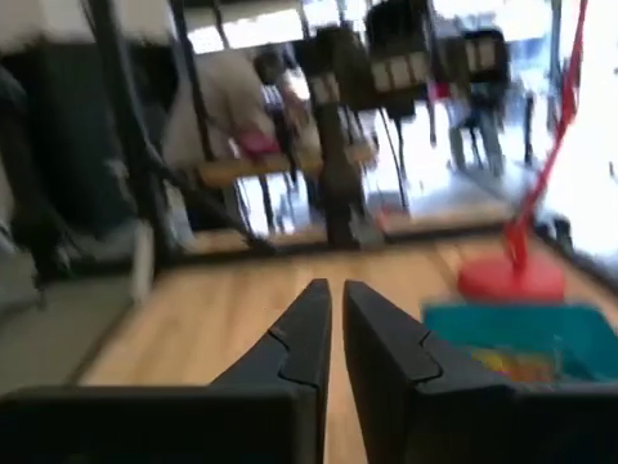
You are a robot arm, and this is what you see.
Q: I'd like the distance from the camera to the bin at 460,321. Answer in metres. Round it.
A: 0.50 m
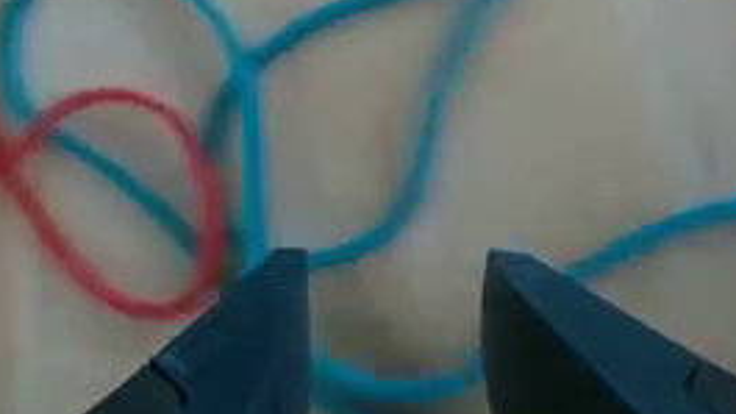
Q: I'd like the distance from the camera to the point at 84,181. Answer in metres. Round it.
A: 0.13 m
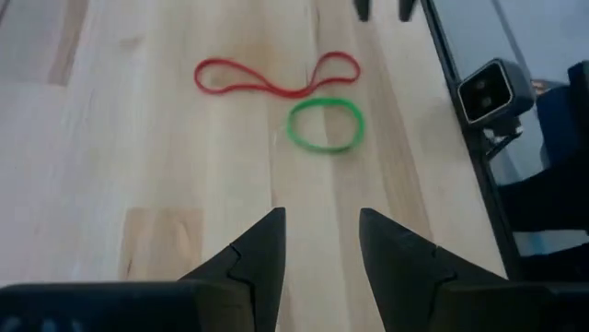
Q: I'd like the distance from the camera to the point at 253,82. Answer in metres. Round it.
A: 0.23 m
